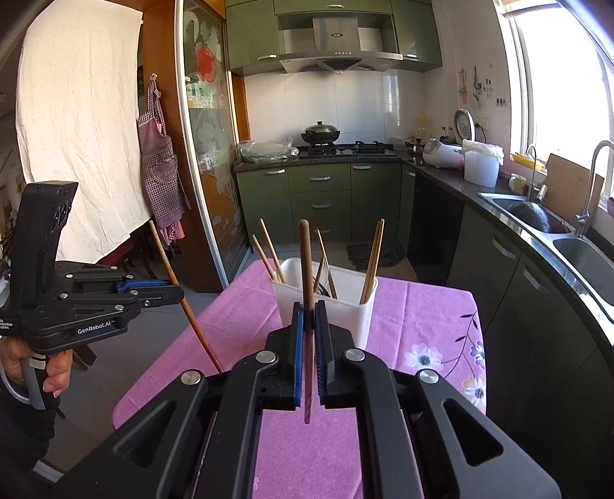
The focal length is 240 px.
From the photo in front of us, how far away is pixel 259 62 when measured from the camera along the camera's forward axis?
4.612 ft

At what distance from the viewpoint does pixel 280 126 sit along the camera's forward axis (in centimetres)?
200.1

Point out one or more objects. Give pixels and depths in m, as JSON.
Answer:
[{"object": "white slotted utensil holder", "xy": [363, 319], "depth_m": 0.285}, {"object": "table", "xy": [415, 307], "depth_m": 0.456}]

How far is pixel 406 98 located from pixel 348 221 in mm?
1366

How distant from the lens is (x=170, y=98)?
958 millimetres

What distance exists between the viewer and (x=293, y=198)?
5.981 feet

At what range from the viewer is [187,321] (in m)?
1.417

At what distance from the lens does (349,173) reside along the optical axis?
169.8 centimetres

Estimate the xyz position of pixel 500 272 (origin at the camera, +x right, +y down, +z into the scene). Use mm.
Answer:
(671, 78, 622)

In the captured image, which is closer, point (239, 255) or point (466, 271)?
point (466, 271)

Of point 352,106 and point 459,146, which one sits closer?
point 459,146

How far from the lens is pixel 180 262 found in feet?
6.829

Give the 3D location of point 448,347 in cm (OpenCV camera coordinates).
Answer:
(26.2, 17.9, 35.6)

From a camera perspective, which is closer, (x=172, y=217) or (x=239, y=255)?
(x=172, y=217)

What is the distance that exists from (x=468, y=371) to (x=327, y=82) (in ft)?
7.486

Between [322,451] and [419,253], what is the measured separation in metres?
1.458

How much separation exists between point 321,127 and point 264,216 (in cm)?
85.5

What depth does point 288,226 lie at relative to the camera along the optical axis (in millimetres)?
1957
